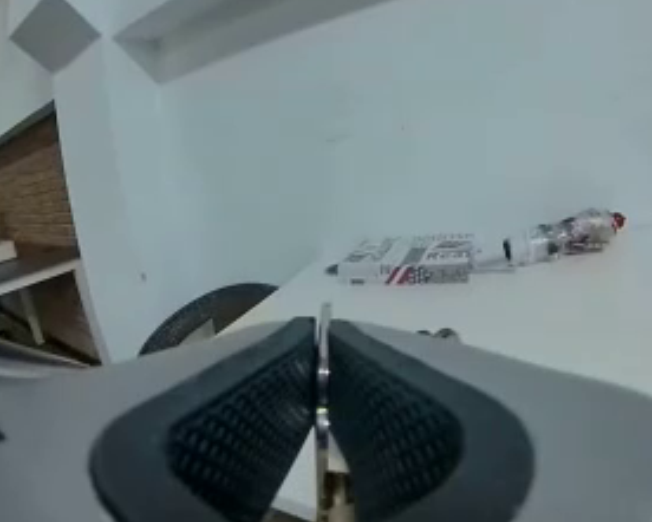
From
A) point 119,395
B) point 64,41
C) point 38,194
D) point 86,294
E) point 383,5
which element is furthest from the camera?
point 38,194

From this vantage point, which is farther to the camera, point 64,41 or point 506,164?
point 64,41

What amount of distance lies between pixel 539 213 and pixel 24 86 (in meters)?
2.087

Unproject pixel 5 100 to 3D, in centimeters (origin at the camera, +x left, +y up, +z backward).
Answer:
(175.3, 73.7, -139.4)

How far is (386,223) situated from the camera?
32.47 inches

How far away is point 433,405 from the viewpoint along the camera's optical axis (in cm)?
7.6

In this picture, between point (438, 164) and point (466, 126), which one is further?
point (438, 164)

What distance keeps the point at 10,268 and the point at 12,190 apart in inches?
37.06

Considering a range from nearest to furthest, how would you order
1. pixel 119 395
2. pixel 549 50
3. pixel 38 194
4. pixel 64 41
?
pixel 119 395 → pixel 549 50 → pixel 64 41 → pixel 38 194

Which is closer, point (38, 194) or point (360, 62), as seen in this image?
point (360, 62)

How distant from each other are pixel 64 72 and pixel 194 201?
67.2cm

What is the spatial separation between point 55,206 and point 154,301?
1150mm

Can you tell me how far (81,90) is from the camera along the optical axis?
91.6 cm

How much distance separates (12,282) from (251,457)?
5.497 ft

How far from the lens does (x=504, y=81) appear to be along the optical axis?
0.598 meters

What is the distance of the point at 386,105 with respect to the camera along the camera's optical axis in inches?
28.32

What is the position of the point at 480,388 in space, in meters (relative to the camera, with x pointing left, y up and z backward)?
(-0.033, -0.029, -0.077)

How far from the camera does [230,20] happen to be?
799 millimetres

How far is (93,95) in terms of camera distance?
890mm

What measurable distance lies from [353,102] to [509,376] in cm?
77.0

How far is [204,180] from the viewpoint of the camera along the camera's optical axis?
1.030 m

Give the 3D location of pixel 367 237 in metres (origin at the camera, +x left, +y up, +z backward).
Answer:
(-0.099, 0.054, -0.861)

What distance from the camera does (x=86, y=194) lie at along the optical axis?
1052mm
